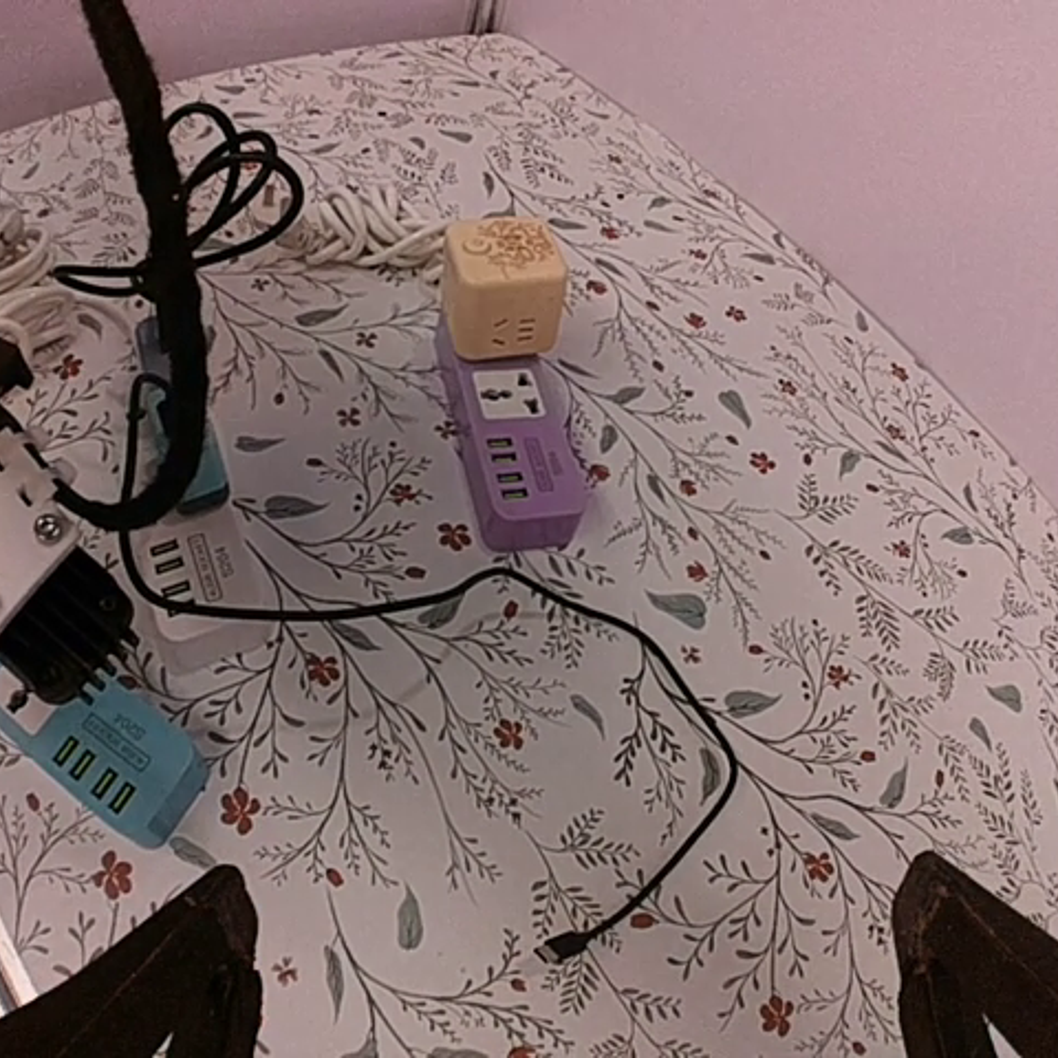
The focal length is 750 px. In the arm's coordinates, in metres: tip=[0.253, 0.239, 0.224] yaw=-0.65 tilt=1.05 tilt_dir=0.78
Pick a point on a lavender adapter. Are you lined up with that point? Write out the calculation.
Lavender adapter: at (505, 406)
Where the gripper would land if lowered straight down: (442, 951)
Error right in the image ≈ 0.014 m
Error up in the image ≈ 0.261 m
Image right, in the arm's axes = (cos(yaw), sin(yaw)) = (cos(-0.65), sin(-0.65)) = (0.796, -0.605)
Image up, in the arm's axes = (-sin(yaw), cos(yaw)) = (0.605, 0.796)
Move = error right × image right + error up × image up = 0.014 × (0.796, -0.605) + 0.261 × (0.605, 0.796) = (0.169, 0.199) m
New position = tip + move = (0.253, 0.239) + (0.169, 0.199) = (0.422, 0.438) m
Length of the move = √(0.169² + 0.199²) = 0.261 m
Lined up (within 0.02 m)? 0.261 ≥ 0.02, so no
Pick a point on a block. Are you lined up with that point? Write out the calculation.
Block: at (505, 270)
Where the gripper would land if lowered straight down: (442, 951)
Error right in the image ≈ 0.001 m
Error up in the image ≈ 0.295 m
Image right, in the arm's axes = (cos(yaw), sin(yaw)) = (cos(-0.65), sin(-0.65)) = (0.796, -0.605)
Image up, in the arm's axes = (-sin(yaw), cos(yaw)) = (0.605, 0.796)
Move = error right × image right + error up × image up = 0.001 × (0.796, -0.605) + 0.295 × (0.605, 0.796) = (0.179, 0.234) m
New position = tip + move = (0.253, 0.239) + (0.179, 0.234) = (0.432, 0.473) m
Length of the move = √(0.179² + 0.234²) = 0.295 m
Lined up (within 0.02 m)? 0.295 ≥ 0.02, so no
